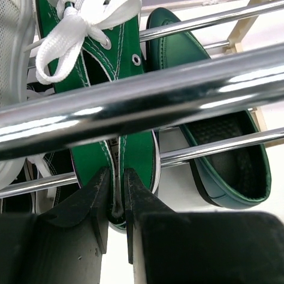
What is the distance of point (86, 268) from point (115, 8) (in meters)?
0.12

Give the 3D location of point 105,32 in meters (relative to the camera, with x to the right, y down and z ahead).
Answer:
(-0.021, -0.062, 0.133)

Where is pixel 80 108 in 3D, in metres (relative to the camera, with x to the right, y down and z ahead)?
(-0.022, -0.012, 0.081)

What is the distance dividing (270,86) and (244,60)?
0.49 inches

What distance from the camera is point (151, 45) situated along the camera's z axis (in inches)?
11.15

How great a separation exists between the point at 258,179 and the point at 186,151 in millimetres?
109

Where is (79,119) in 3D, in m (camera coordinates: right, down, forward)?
(-0.022, -0.008, 0.081)

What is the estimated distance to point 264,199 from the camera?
0.24 meters

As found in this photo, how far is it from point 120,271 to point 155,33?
1.103 feet

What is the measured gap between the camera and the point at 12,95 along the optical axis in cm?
17.4

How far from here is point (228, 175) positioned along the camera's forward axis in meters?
0.27

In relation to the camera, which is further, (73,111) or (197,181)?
(197,181)

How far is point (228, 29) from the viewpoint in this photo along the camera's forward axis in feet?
1.36

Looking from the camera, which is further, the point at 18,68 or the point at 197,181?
the point at 197,181

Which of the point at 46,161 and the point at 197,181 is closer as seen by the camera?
the point at 46,161

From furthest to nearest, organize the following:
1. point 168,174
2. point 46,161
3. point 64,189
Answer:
point 168,174 > point 64,189 > point 46,161

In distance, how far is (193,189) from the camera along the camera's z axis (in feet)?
1.25

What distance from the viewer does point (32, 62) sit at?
0.21 m

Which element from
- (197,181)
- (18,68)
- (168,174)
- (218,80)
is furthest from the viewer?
(168,174)

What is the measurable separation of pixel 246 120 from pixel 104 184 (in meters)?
0.23

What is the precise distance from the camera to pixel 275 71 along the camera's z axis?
80mm

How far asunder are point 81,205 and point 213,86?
0.203 ft

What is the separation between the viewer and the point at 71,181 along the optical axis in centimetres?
20.0
